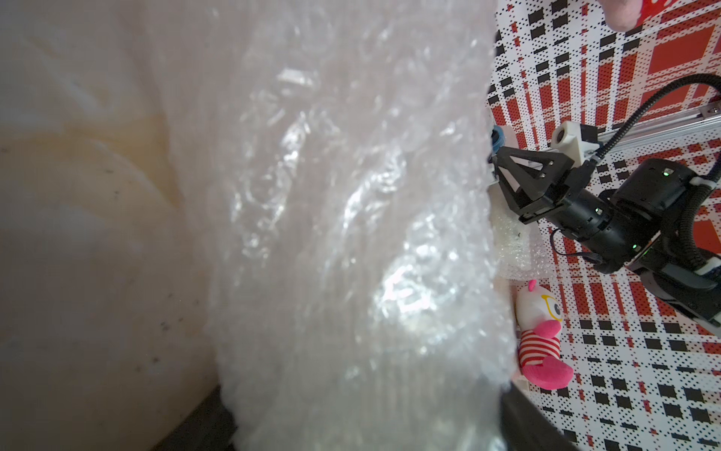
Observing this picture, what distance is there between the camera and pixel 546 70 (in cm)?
53.4

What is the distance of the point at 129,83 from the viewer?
74 millimetres

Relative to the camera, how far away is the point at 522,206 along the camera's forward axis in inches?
14.15

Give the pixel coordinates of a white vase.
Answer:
[510,234]

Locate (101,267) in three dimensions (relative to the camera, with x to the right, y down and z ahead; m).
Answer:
(-0.069, 0.011, 0.067)

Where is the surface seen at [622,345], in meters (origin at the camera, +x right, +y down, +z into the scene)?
(0.541, 0.240, 0.529)

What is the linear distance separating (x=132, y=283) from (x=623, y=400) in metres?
0.79

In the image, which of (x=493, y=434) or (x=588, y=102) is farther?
(x=588, y=102)

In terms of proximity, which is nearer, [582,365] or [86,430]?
[86,430]

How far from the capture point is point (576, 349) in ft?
1.87

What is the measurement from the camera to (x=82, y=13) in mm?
69

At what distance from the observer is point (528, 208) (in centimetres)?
34.8

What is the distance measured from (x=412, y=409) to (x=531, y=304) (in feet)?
1.82

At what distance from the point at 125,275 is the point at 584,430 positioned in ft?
2.59

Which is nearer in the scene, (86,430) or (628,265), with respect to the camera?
(86,430)

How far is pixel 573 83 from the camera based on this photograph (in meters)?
0.55

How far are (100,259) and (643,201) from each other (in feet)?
1.54

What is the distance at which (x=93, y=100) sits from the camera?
0.225ft
